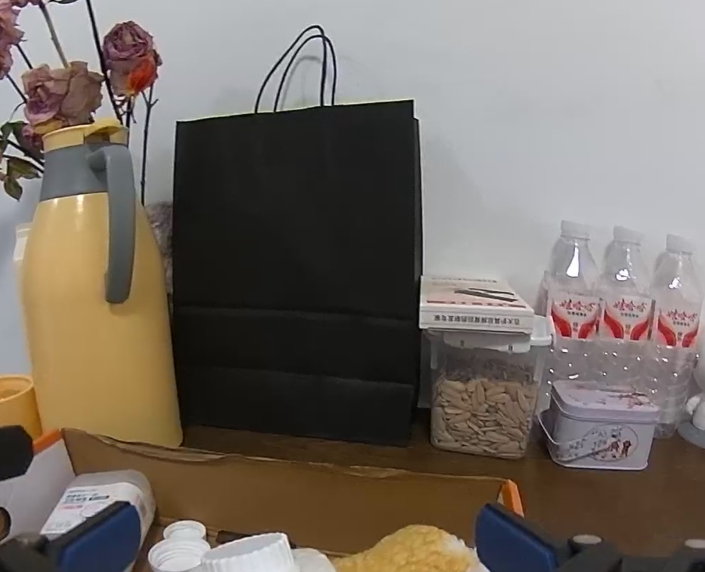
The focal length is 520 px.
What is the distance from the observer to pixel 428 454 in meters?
0.470

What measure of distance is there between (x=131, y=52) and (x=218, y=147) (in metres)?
0.137

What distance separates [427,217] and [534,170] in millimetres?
134

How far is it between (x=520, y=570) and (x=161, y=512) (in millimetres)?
306

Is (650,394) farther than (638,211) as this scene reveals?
No

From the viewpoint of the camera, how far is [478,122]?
1.790 feet

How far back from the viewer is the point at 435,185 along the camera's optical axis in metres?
0.565

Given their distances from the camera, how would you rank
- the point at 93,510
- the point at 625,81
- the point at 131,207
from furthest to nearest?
the point at 625,81, the point at 131,207, the point at 93,510

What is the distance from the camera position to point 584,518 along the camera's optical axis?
35.1cm

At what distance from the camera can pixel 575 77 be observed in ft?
1.685

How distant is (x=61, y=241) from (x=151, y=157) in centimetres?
27.6

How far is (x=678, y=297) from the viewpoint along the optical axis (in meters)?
0.479

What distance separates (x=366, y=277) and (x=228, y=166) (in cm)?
18.0

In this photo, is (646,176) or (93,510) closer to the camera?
(93,510)

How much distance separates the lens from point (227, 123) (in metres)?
0.501

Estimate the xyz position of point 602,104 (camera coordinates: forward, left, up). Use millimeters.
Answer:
(512, -282, 216)

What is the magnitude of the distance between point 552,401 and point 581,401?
1.48 inches

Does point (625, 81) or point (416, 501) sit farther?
point (625, 81)

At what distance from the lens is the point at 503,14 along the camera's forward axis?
519mm

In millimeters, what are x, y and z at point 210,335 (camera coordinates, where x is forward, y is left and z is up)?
(520, 147, -49)

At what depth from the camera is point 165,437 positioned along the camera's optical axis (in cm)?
43.9

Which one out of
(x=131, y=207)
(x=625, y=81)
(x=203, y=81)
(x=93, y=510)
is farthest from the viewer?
(x=203, y=81)

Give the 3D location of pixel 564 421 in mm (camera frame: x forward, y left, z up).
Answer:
(438, -198, -118)
